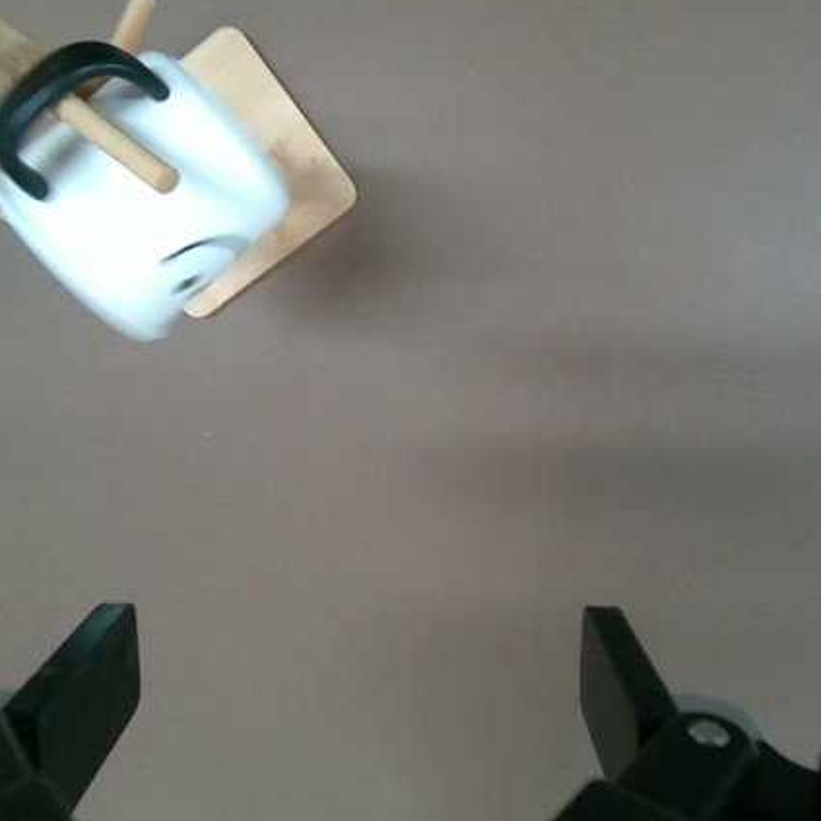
camera-to-cup distance	28 cm
true width of the cup	10 cm
